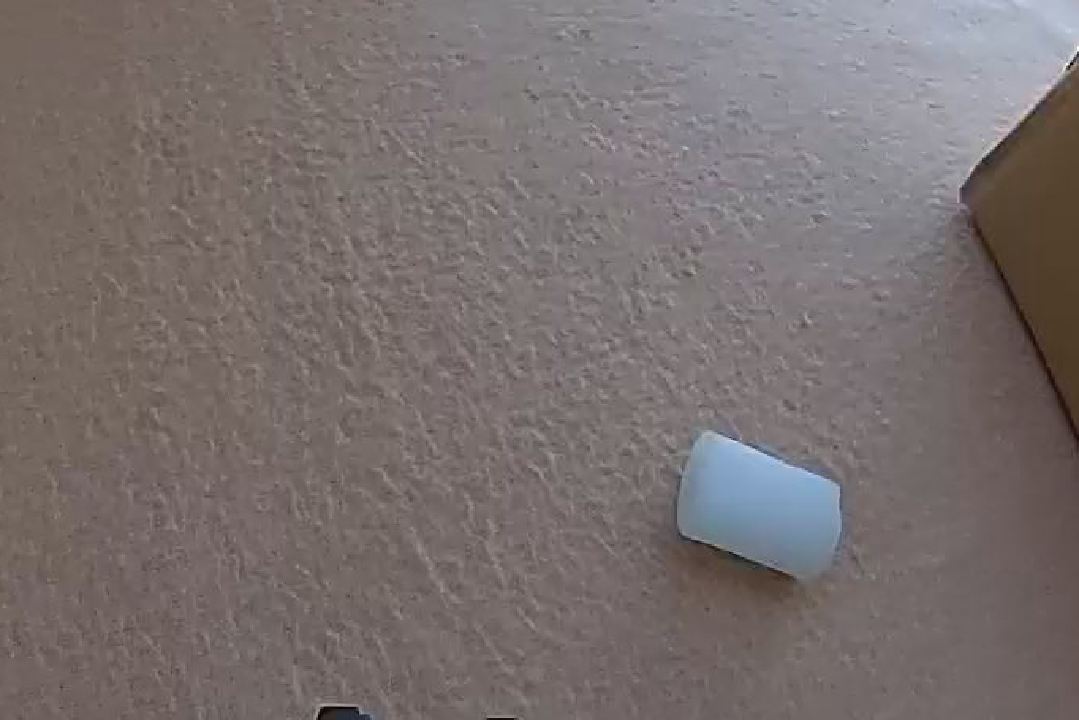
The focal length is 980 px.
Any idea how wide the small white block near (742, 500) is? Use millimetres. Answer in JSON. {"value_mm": 19}
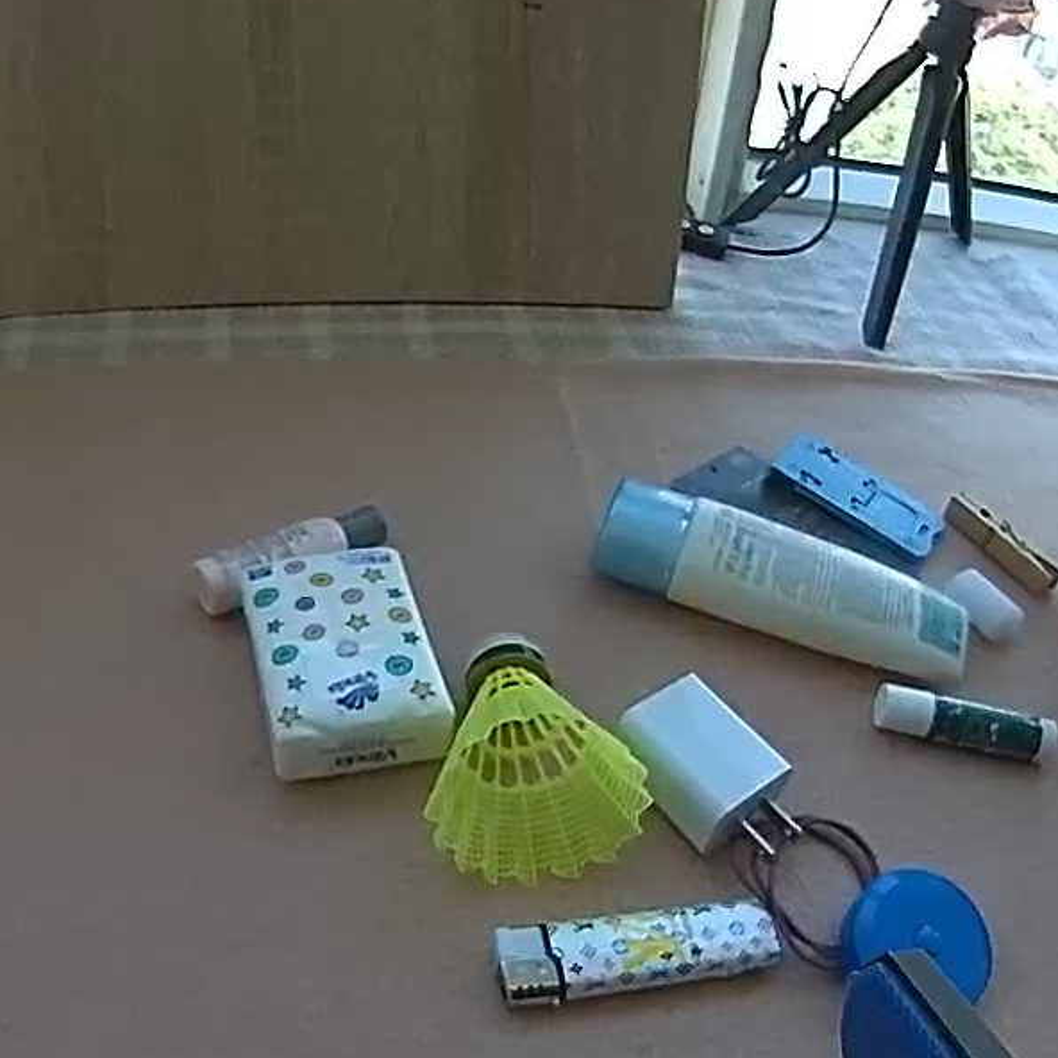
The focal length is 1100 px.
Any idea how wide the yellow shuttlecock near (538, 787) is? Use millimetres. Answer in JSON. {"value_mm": 55}
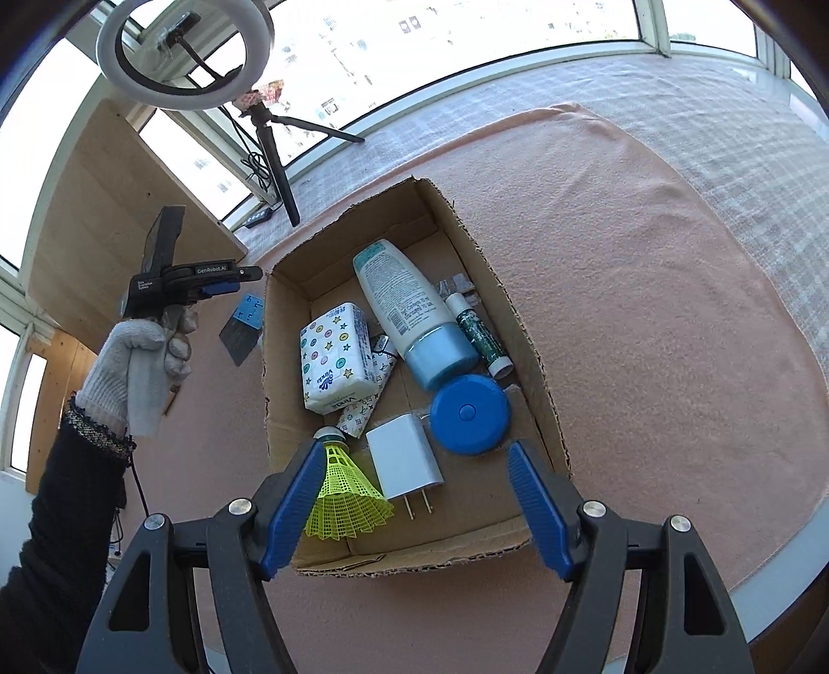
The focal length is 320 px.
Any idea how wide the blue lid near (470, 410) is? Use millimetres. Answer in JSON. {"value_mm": 49}
